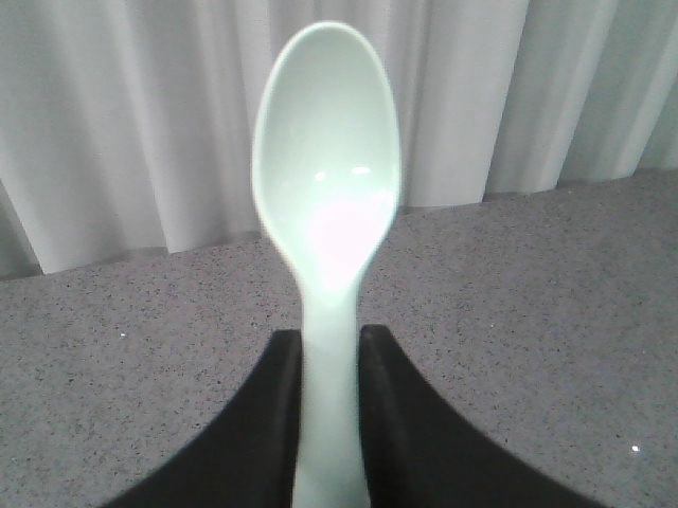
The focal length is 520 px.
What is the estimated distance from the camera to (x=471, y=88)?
631 millimetres

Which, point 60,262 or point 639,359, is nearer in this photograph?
point 639,359

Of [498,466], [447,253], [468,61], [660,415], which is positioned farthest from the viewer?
[447,253]

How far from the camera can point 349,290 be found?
0.13 meters

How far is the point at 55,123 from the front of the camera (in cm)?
57.3

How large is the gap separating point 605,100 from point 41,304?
0.76 metres

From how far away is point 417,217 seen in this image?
0.72 metres

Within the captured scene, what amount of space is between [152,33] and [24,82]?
0.14m

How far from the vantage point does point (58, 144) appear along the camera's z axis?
58.5 cm

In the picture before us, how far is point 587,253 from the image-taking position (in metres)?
0.66

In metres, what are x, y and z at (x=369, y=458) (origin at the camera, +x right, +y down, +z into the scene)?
(0.009, 0.044, 0.104)

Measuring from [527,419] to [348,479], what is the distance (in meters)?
0.44

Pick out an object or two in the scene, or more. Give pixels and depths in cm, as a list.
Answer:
- mint-green spoon (325, 211): 14.2 cm

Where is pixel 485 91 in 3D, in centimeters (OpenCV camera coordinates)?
(19.1, -16.9, 62.9)

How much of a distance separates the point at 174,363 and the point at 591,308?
455mm

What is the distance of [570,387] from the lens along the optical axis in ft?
1.68

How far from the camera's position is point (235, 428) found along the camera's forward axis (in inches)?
3.09

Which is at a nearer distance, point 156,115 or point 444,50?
point 156,115
